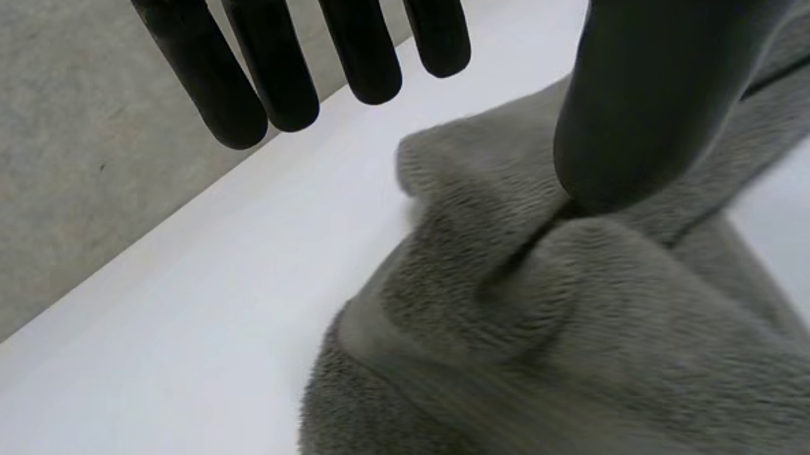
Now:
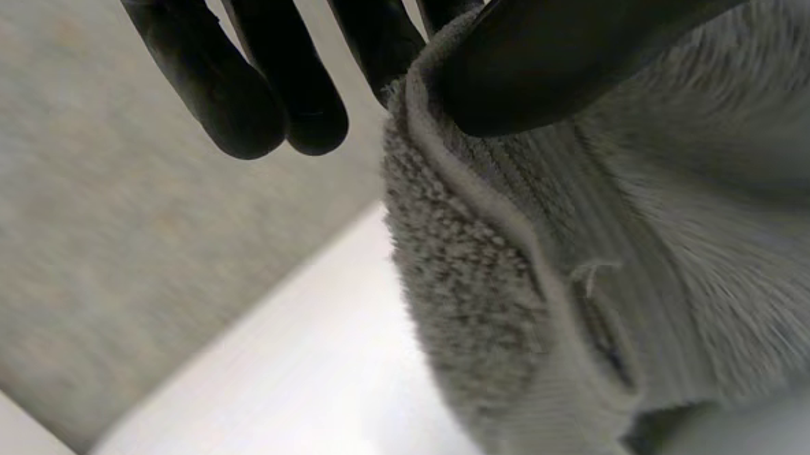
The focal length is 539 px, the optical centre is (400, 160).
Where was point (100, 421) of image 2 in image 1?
out of view
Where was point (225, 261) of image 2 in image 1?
[61, 223]
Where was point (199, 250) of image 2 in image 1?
[29, 211]
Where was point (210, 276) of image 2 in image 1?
[42, 239]
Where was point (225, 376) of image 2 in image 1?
[49, 344]
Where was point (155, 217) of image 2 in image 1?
out of view
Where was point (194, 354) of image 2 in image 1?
[23, 324]
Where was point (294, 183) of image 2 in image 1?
[144, 142]
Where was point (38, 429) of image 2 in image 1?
out of view
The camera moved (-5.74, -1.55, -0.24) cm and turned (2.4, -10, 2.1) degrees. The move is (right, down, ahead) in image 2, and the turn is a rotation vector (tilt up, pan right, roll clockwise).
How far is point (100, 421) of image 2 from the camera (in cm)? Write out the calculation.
Same point in image 1: out of view, so can't triangulate
Depth ≈ 65.8 cm
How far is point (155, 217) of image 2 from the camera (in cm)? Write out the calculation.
Same point in image 1: out of view, so can't triangulate
Depth ≈ 66.1 cm
